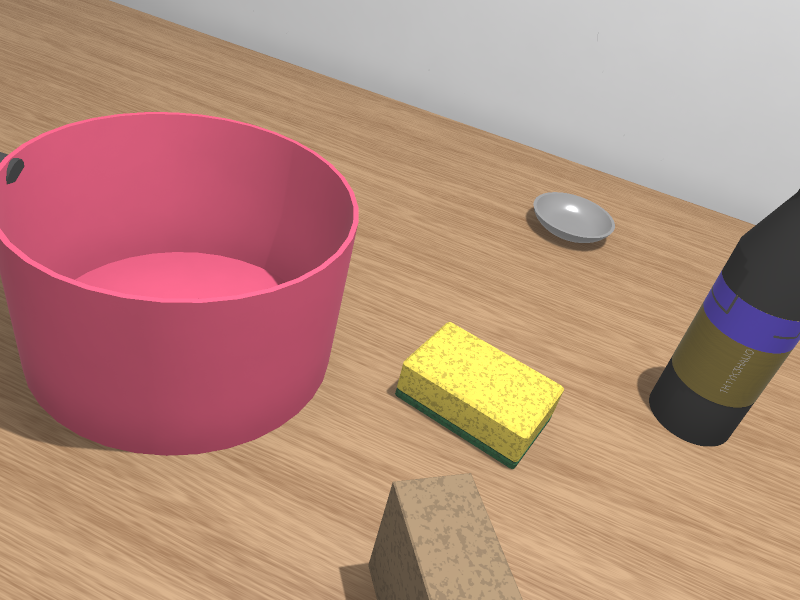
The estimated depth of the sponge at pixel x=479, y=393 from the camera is 44.2 centimetres.
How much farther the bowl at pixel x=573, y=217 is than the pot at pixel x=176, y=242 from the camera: 16.7 centimetres.
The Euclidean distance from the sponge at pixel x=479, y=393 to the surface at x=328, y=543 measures 13.0 centimetres.
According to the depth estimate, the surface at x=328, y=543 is 37.8 centimetres from the camera.
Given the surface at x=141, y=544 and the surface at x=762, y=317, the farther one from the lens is the surface at x=762, y=317.
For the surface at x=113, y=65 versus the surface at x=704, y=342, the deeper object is the surface at x=113, y=65.
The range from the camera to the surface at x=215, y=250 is 54.4 centimetres.
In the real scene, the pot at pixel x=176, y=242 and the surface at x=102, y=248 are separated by 5.3 centimetres, point to point.
